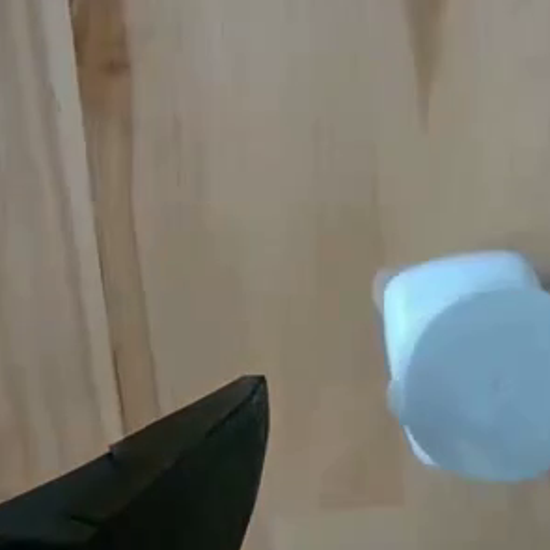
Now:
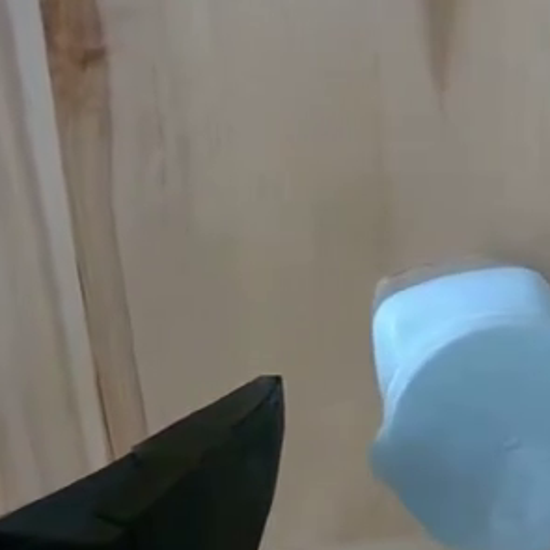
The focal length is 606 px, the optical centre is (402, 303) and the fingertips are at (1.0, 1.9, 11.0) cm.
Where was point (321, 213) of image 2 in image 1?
[321, 214]
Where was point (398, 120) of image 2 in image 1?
[388, 128]
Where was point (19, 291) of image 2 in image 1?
[44, 277]
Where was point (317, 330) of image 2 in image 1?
[318, 320]
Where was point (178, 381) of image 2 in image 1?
[190, 364]
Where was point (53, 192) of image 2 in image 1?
[78, 187]
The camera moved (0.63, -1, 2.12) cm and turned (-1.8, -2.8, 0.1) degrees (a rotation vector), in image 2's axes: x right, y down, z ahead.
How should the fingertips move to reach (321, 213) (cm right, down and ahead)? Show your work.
In image 1: (321, 214)
Lens distortion: small
Without the rotation = (321, 214) rotated by (1.8, 2.8, -0.1) degrees = (350, 195)
Parallax in x = 350 - 321 = 29 px
Pixels from centre = 350 - 402 = -52 px
Depth = (focal length * move right - pixels from centre * move ahead) / parallax = (606 * 0.63 - (-52) * 2.12) / 29 = (381.78 - (-110.24)) / 29 = 492.02 / 29 = 17.0 cm
Right of the camera = (x - centre x) * depth / focal length = (321 - 402) * 17.0 / 606 = -2.3 cm
Down from the camera = (y - centre y) * depth / focal length = (213 - 303) * 17.0 / 606 = -2.5 cm
From the fingertips = (right, down, depth) - fingertips = (-2.3, -2.5, 17.0) - (1.0, 1.9, 11.0) = (-3.3, -4.4, 6.0) cm
Between the fingers? no
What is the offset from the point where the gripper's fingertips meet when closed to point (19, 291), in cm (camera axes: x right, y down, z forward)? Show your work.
In image 1: (44, 277)
Lens distortion: small
Without the rotation = (44, 277) rotated by (1.8, 2.8, -0.1) degrees = (82, 259)
Parallax in x = 82 - 19 = 63 px
Pixels from centre = 82 - 402 = -320 px
Depth = (focal length * move right - pixels from centre * move ahead) / parallax = (606 * 0.63 - (-320) * 2.12) / 63 = (381.78 - (-678.4)) / 63 = 1060.18 / 63 = 16.8 cm
Right of the camera = (x - centre x) * depth / focal length = (19 - 402) * 16.8 / 606 = -10.6 cm
Down from the camera = (y - centre y) * depth / focal length = (291 - 303) * 16.8 / 606 = -0.3 cm
From the fingertips = (right, down, depth) - fingertips = (-10.6, -0.3, 16.8) - (1.0, 1.9, 11.0) = (-11.6, -2.2, 5.8) cm
Between the fingers? no
